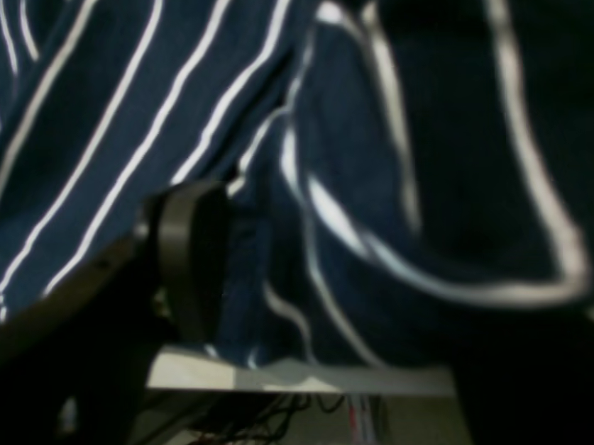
In this image, the depth of pixel x=54, y=317 is roughly 6.3 cm.
The real-world distance between pixel x=82, y=301 and pixel x=138, y=179 is approximately 8.6 cm.
The distance between the lens and pixel x=175, y=115 is 13.8 cm.
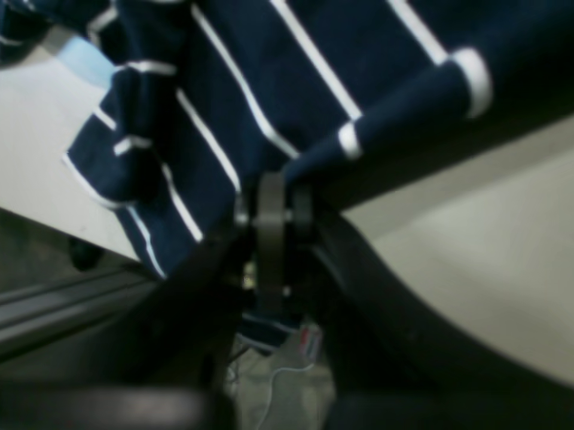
In this image, the depth of pixel x=477, y=289 is roughly 9.8 cm.
The real-world distance between pixel x=195, y=143 and the shirt at x=287, y=78 is approximately 5.1 cm.
The distance between the lens and pixel x=195, y=143 is 14.4 cm.
